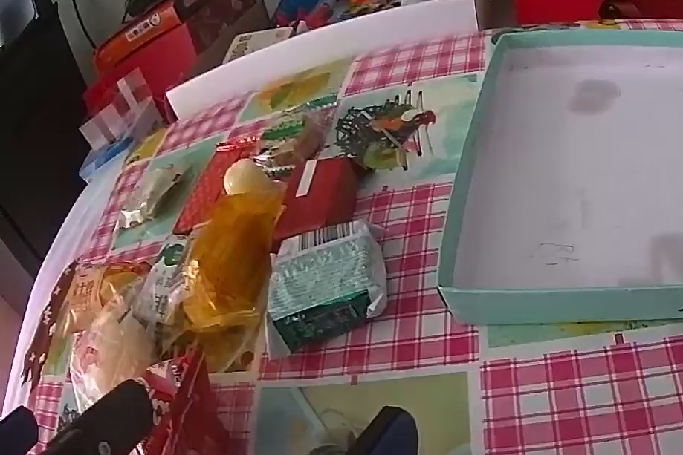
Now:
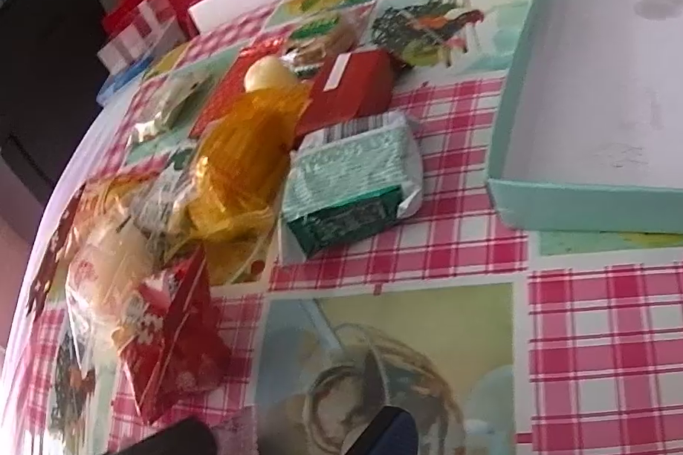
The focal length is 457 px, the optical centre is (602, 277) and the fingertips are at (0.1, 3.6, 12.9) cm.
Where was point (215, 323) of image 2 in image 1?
[214, 408]
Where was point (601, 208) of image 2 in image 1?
[535, 307]
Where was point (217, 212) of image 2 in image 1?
[209, 310]
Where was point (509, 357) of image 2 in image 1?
[467, 435]
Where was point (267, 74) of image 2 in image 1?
[245, 178]
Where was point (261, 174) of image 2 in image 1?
[245, 275]
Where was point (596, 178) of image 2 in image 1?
[530, 281]
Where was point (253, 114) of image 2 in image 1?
[235, 220]
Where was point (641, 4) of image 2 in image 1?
[574, 99]
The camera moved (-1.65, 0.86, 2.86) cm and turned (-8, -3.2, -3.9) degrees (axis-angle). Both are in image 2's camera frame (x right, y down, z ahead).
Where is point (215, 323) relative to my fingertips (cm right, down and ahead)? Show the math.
Same point in image 1: (214, 408)
Lens distortion: too large to triangulate
Depth by eye ≈ 15.2 cm
Right of the camera ≈ -17.7 cm
Down from the camera ≈ 2.1 cm
From the fingertips = (right, down, depth) − fingertips = (-17.7, 2.1, 15.2) − (0.1, 3.6, 12.9) = (-17.8, -1.5, 2.3) cm
Between the fingers? no
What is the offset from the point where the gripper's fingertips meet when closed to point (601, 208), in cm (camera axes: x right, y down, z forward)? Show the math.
Same point in image 1: (535, 307)
Lens distortion: small
With the camera's turn undone = (535, 307) rotated by (8, 3.2, 3.9) degrees = (561, 239)
Disparity in x = 561 − 601 = -40 px
Pixels from centre = 561 − 602 = -41 px
Depth = (focal length × move right − pixels from centre × move ahead) / disparity = (457 × (-1.65) − (-41) × 2.86) / (-40) = (-754.05 − (-117.26)) / (-40) = -636.79 / (-40) = 15.9 cm
Right of the camera = (x − centre x) × depth / focal length = (601 − 602) × 15.9 / 457 = 0.0 cm
Down from the camera = (y − centre y) × depth / focal length = (208 − 277) × 15.9 / 457 = -2.4 cm
From the fingertips = (right, down, depth) − fingertips = (0.0, -2.4, 15.9) − (0.1, 3.6, 12.9) = (-0.1, -6.0, 3.0) cm
Between the fingers? no
